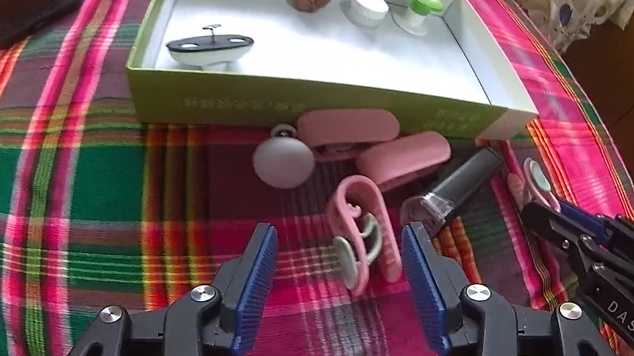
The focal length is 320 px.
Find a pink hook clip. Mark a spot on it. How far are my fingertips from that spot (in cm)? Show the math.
Where the fingertips would meet: at (338, 233), depth ≈ 13.1 cm
Pink hook clip: at (358, 200), depth ≈ 13.9 cm
Ahead = object depth − fingertip depth = 13.9 − 13.1 = 0.8 cm
Right of the fingertips ≈ 0.8 cm
Down from the fingertips ≈ -1.3 cm
Straight-line distance = √(ahead² + right² + down²) = √(0.8² + 0.8² + (-1.3)²) = 1.7 cm
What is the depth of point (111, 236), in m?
0.106
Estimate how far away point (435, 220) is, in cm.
13.4
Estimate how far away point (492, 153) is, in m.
0.168
